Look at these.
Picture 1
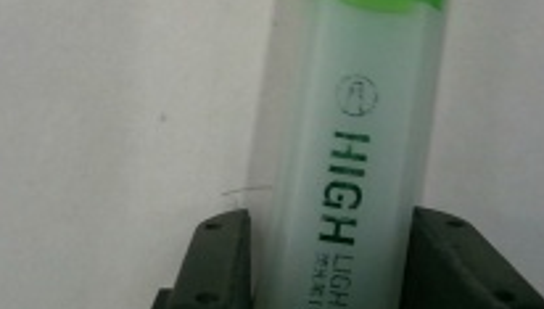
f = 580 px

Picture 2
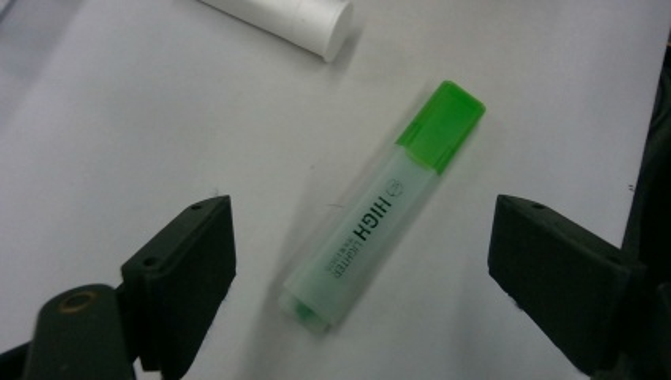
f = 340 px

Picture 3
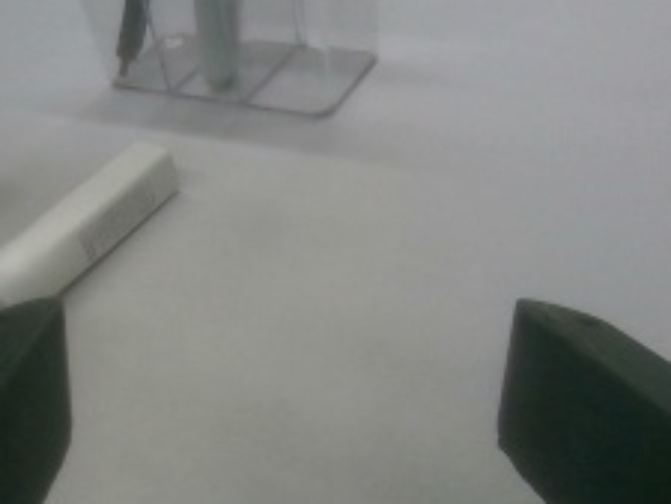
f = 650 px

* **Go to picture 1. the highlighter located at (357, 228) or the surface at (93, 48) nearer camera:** the highlighter located at (357, 228)
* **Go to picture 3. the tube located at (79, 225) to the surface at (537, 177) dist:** 6 inches
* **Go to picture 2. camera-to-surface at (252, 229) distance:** 6 inches
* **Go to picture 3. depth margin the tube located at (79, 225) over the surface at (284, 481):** 2 inches
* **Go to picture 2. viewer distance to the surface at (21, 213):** 6 inches
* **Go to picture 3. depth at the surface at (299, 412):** 7 inches
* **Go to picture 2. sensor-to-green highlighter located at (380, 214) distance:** 5 inches
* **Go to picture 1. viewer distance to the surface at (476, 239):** 3 inches
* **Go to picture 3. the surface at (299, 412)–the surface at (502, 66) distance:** 8 inches
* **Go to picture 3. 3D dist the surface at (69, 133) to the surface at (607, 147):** 9 inches
